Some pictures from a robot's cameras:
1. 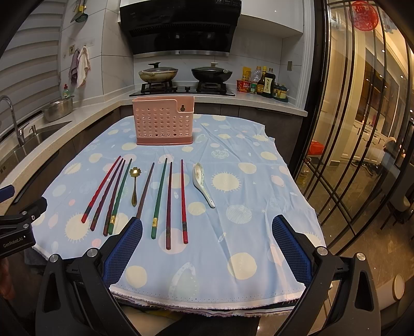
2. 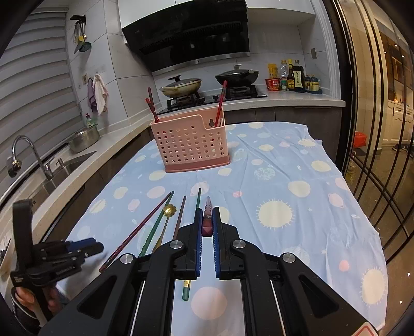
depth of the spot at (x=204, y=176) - 39.8 cm
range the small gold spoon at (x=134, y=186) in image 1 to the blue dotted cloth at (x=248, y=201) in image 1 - 24.9 cm
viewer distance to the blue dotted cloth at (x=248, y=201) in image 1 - 31.9 cm
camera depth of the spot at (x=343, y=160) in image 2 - 90.8 cm
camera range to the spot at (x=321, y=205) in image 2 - 24.4 cm
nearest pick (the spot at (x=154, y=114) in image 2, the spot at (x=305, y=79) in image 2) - The spot at (x=154, y=114) in image 2
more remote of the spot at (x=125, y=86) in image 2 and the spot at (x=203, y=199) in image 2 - The spot at (x=125, y=86) in image 2
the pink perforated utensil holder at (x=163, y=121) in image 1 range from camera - 44.6 cm
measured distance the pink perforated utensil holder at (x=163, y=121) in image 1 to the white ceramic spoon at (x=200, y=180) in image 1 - 22.2 cm
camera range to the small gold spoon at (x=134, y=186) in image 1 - 32.9 cm
